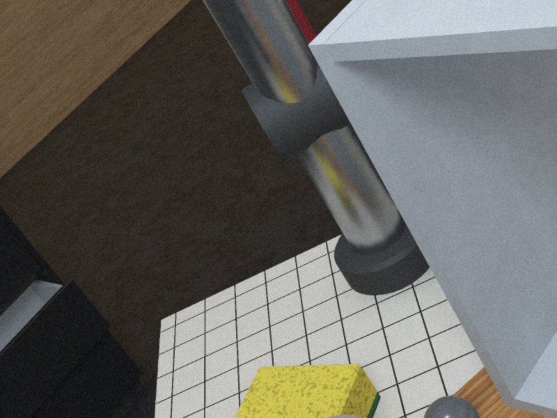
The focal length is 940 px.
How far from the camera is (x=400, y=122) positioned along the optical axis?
555mm

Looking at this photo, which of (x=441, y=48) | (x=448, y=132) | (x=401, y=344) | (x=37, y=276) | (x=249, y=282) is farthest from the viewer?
(x=37, y=276)

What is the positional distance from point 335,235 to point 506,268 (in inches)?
57.00

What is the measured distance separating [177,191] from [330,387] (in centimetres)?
196.8

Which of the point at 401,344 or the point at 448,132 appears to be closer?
the point at 448,132

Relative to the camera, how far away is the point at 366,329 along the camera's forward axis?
0.810 meters

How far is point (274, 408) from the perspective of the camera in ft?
2.385

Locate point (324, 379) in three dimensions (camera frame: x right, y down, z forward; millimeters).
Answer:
(35, 131, 725)

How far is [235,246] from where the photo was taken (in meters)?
2.260

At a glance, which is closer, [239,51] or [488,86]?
[488,86]

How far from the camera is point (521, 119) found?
63.5 cm

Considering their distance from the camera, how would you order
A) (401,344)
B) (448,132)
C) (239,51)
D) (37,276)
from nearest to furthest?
(448,132) → (239,51) → (401,344) → (37,276)

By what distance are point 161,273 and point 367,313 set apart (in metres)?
1.552

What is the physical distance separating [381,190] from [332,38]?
0.314 m

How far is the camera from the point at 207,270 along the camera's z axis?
223.6 cm

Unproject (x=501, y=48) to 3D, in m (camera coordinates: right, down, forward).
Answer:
(0.102, -0.073, 0.431)

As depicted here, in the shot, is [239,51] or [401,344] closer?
[239,51]

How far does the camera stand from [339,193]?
793mm

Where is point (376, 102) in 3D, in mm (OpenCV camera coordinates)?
(56, -61, 540)

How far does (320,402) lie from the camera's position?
0.707m

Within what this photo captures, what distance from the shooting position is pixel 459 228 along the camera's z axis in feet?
1.967

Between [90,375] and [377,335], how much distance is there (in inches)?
48.92

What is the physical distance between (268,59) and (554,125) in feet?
0.704
